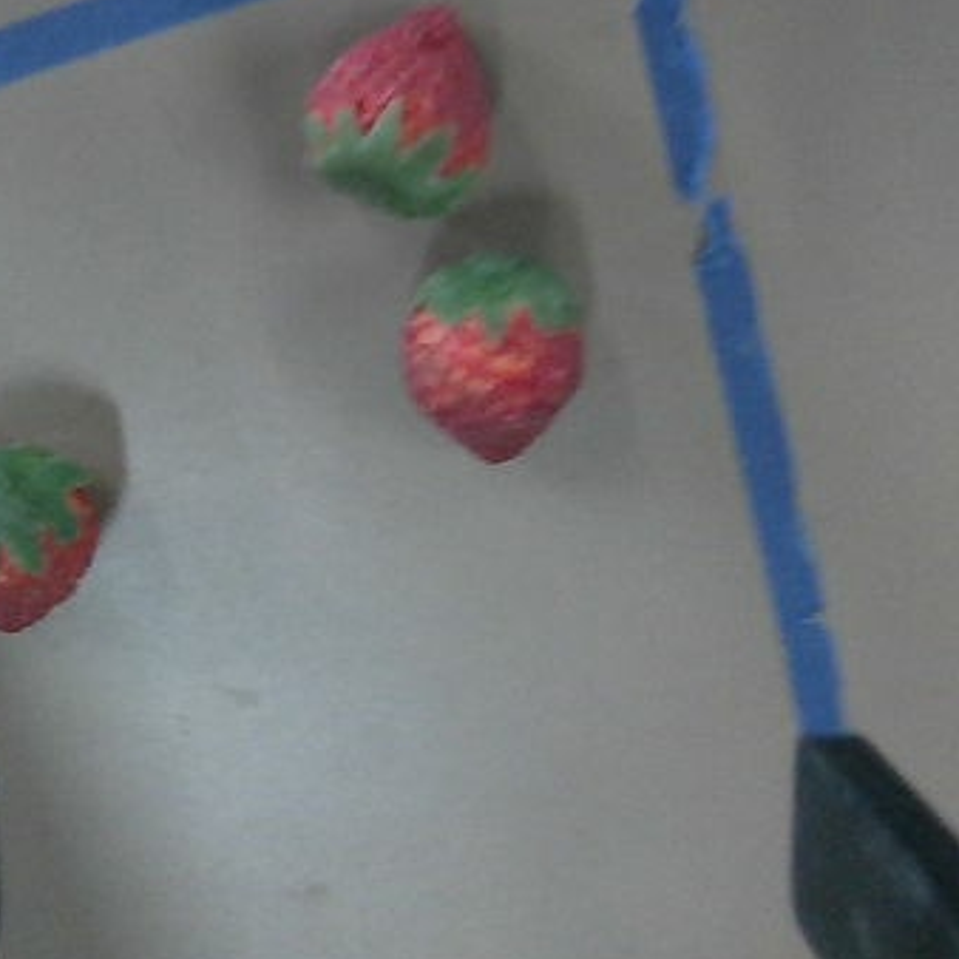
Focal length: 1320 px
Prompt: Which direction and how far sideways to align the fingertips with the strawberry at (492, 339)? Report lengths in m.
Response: I'd say 0.021 meters to the right.

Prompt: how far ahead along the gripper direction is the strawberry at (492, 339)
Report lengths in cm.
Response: About 6.2 centimeters, forward only.

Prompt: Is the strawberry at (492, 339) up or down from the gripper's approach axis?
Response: It's up in the gripper's frame.

